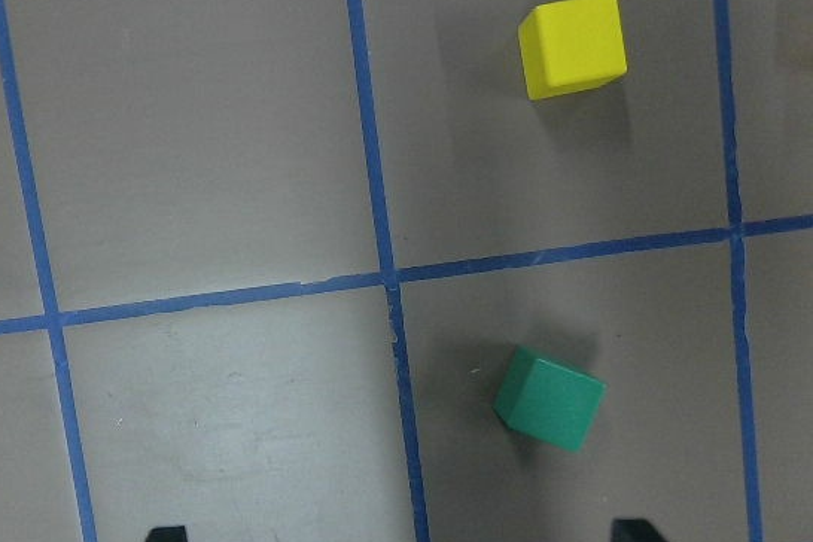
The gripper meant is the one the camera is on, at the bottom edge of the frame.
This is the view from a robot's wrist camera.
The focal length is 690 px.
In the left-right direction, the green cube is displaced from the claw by 5 in to the right.
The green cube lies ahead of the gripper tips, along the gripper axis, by 11 in.
